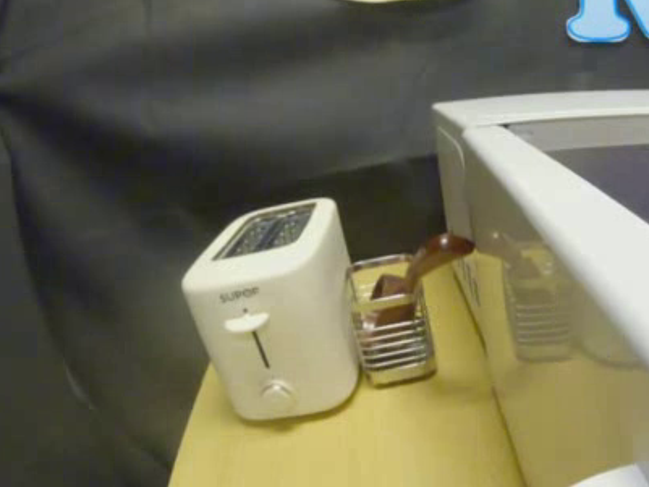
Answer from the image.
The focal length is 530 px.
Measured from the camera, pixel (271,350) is 451 millimetres away.
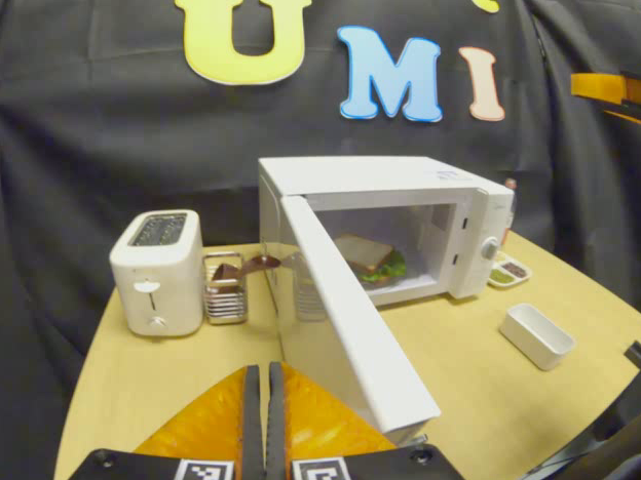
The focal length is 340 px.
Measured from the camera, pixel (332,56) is 745 millimetres away.
